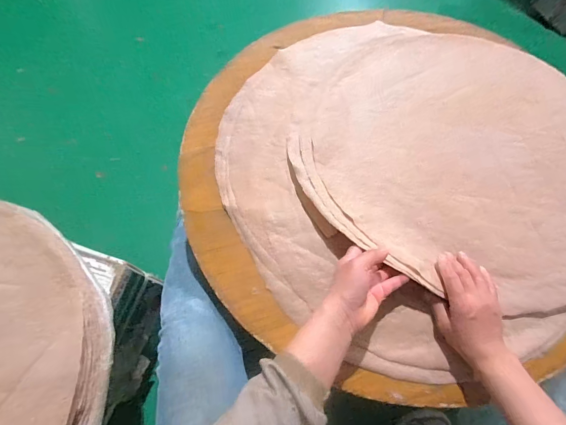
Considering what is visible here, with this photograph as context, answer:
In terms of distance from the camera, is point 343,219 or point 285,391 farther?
point 343,219

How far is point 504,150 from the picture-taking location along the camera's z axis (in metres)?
0.536

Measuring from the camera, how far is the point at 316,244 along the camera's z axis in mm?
483

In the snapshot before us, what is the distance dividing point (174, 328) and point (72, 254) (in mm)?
222

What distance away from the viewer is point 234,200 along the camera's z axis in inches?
20.74

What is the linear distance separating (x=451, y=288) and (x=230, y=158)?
395 mm

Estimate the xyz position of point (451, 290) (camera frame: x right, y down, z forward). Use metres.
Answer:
(0.224, 0.104, 0.412)

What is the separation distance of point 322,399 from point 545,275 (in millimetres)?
382

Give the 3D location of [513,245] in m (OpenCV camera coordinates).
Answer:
(0.352, 0.051, 0.471)

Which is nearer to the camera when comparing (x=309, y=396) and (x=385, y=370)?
(x=309, y=396)

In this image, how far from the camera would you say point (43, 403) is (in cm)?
41.7

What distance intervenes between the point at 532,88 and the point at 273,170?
503mm

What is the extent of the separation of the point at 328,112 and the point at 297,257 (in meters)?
0.262

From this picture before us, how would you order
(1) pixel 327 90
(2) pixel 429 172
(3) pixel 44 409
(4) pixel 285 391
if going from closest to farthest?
(4) pixel 285 391, (3) pixel 44 409, (2) pixel 429 172, (1) pixel 327 90

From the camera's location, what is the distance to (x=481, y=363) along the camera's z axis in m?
0.379

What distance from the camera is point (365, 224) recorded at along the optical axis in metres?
0.475

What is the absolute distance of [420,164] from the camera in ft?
1.751

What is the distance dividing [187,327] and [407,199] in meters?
0.374

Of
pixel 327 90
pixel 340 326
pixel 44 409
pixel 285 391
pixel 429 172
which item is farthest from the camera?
pixel 327 90

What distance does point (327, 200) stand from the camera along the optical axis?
0.481 metres

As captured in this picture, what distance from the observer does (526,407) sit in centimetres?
33.6

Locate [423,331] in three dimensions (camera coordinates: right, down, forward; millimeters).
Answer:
(198, 168, 437)
